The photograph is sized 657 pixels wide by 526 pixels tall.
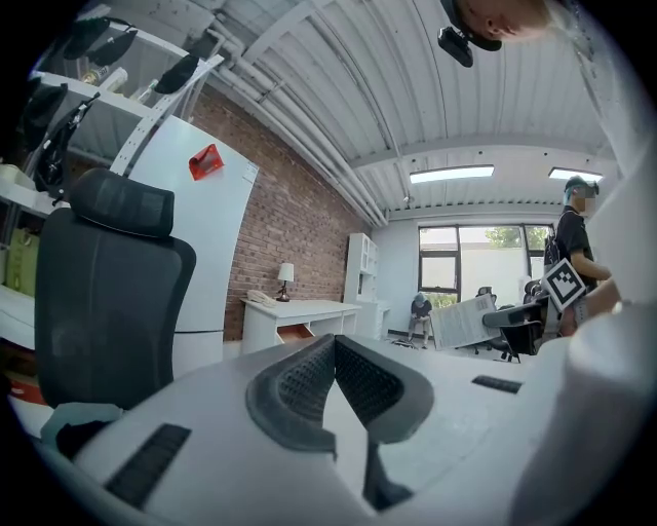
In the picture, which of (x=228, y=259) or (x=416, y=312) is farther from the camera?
(x=416, y=312)

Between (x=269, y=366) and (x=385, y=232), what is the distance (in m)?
3.840

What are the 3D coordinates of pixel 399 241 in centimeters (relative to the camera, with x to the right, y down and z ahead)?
(159.5, -43.2, 338.7)

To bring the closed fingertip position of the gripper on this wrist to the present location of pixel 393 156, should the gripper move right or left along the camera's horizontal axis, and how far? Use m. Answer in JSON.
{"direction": "right", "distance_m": 0.841}

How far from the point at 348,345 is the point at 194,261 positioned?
0.510 m

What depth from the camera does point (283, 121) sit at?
1219 mm

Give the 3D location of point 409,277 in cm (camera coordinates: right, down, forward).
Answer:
(169.8, 37.3, 313.9)

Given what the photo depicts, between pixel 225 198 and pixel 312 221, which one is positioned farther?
pixel 312 221

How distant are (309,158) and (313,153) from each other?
0.410 ft

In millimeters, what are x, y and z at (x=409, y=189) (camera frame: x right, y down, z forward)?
(1372, -1245, 2408)

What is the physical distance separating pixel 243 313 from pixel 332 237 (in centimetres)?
161.0

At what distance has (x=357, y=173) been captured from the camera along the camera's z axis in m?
2.364

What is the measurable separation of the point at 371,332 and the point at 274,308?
165.1 centimetres

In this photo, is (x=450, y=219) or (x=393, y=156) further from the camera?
(x=450, y=219)

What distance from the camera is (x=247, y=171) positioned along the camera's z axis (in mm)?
657

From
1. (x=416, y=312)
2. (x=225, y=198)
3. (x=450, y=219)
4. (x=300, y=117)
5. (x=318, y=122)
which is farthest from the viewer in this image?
(x=450, y=219)

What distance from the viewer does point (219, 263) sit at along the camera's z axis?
0.573 metres

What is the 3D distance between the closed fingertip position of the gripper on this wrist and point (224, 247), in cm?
67.8

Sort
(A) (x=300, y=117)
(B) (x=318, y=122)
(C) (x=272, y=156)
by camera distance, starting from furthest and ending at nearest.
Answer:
(B) (x=318, y=122) → (C) (x=272, y=156) → (A) (x=300, y=117)

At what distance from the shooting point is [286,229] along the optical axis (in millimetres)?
1638

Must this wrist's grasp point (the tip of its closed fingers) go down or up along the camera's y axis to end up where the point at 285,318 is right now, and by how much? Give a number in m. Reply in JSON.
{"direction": "down", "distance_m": 0.328}

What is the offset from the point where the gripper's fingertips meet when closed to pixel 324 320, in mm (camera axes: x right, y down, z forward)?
(-70, 609, 1555)

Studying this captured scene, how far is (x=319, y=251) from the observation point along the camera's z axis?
2.120 meters

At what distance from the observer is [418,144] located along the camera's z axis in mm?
1608

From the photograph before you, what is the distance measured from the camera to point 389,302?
3.178m

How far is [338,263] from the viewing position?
251.6cm

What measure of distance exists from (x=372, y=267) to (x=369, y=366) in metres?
3.031
